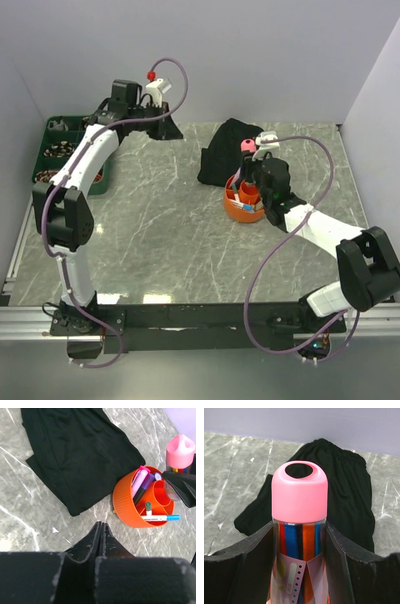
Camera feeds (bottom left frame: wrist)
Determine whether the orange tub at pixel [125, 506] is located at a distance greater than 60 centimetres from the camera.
nope

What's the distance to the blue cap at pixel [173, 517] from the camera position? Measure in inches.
14.2

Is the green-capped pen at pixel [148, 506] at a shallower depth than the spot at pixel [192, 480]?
nope

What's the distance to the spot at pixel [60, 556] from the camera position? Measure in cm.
3.6

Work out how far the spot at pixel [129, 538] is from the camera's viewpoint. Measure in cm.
43.8

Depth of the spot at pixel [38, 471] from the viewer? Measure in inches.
14.1

